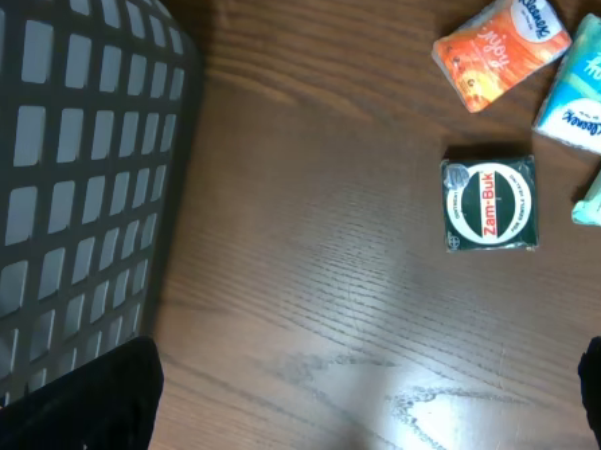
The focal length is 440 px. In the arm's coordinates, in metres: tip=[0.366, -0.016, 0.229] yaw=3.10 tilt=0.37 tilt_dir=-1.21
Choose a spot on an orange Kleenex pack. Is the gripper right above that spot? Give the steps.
Orange Kleenex pack: at (514, 39)
Spot straight below the gripper: (413, 215)
Offset right in the image ~ 0.061 m
Offset up in the image ~ 0.117 m
Image right, in the arm's axes = (cos(yaw), sin(yaw)) = (cos(3.10), sin(3.10)) = (-0.999, 0.042)
Image up, in the arm's axes = (-sin(yaw), cos(yaw)) = (-0.042, -0.999)
Move = offset right * image right + offset up * image up = 0.061 * (-0.999, 0.042) + 0.117 * (-0.042, -0.999) = (-0.066, -0.114) m
Goal = tip + move = (0.366, -0.016) + (-0.066, -0.114) = (0.300, -0.130) m
Distance to move = sqrt((-0.066)**2 + (-0.114)**2) = 0.132 m
Lined up (within 0.02 m)? 0.132 >= 0.02, so no
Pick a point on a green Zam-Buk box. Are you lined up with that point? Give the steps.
Green Zam-Buk box: at (490, 187)
Spot straight below the gripper: (413, 215)
Offset right in the image ~ 0.052 m
Offset up in the image ~ 0.024 m
Image right, in the arm's axes = (cos(yaw), sin(yaw)) = (cos(3.10), sin(3.10)) = (-0.999, 0.042)
Image up, in the arm's axes = (-sin(yaw), cos(yaw)) = (-0.042, -0.999)
Move = offset right * image right + offset up * image up = 0.052 * (-0.999, 0.042) + 0.024 * (-0.042, -0.999) = (-0.053, -0.022) m
Goal = tip + move = (0.366, -0.016) + (-0.053, -0.022) = (0.313, -0.038) m
Distance to move = sqrt((-0.053)**2 + (-0.022)**2) = 0.057 m
Lined up (within 0.02 m)? 0.057 >= 0.02, so no
